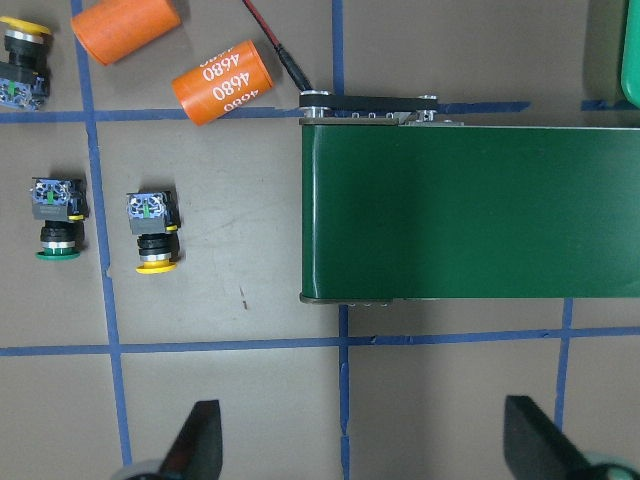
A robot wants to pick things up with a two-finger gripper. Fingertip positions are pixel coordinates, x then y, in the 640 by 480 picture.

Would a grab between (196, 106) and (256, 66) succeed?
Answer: No

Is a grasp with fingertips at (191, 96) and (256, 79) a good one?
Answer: No

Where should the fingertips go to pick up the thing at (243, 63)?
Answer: [[208, 52], [243, 119]]

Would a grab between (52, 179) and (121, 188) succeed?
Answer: No

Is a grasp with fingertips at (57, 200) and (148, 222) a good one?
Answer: No

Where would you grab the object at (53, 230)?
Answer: [[52, 170], [74, 260]]

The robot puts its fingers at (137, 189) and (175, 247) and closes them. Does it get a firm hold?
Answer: No

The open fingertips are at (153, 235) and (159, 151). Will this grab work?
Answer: No

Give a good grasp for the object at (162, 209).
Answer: [[147, 183], [169, 272]]

